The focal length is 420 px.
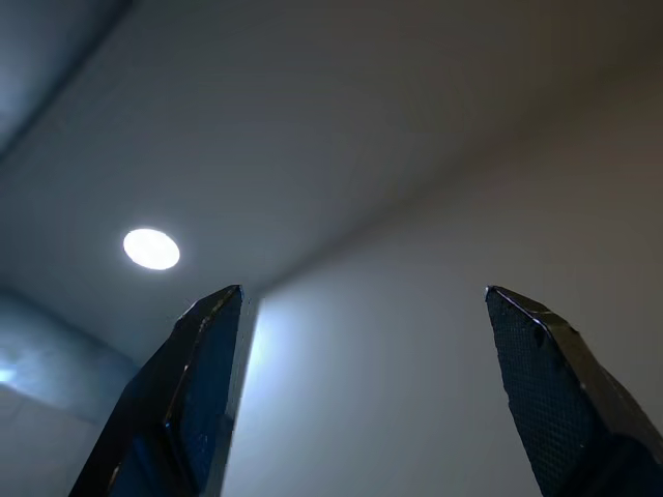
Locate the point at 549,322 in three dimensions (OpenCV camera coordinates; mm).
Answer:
(42, 15, 82)

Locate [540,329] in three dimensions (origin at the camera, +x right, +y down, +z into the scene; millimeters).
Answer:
(40, 16, 82)

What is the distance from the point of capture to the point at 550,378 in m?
0.077

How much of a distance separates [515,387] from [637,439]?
0.032m

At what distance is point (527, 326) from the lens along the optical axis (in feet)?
0.284

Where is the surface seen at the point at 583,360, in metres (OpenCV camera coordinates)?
(0.043, 0.020, 0.073)

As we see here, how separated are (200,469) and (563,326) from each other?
7.2cm

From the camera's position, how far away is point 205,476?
2.95 inches

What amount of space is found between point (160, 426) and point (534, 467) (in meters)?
0.071

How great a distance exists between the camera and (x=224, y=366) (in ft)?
0.294

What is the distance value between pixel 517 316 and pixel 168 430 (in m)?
0.071

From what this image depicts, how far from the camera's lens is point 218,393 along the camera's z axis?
8.4 cm

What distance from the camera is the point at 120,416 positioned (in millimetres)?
64

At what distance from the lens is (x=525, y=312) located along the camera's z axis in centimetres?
8.7

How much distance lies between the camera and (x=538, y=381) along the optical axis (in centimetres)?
8.2

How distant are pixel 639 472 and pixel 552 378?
19 millimetres

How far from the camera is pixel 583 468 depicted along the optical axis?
0.220 feet
